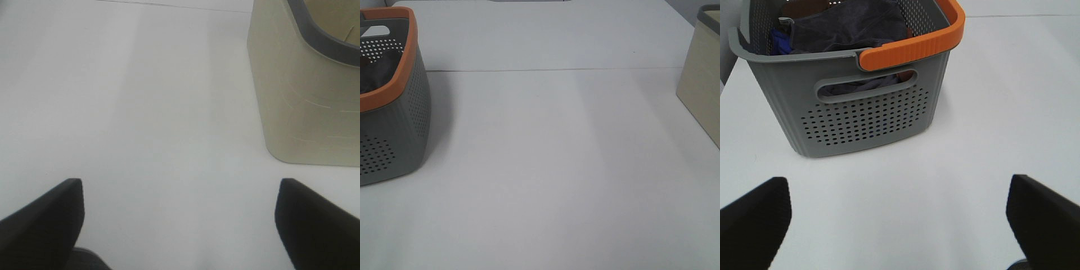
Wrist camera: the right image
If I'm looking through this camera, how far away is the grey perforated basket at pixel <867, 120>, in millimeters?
approximately 371 millimeters
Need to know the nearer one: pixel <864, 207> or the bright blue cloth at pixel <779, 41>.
pixel <864, 207>
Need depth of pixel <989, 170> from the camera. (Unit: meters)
approximately 0.416 meters
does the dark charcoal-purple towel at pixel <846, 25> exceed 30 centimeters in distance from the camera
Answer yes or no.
yes
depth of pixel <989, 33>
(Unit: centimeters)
approximately 66.4 centimeters
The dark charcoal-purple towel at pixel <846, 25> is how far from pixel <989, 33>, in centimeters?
approximately 34.0 centimeters
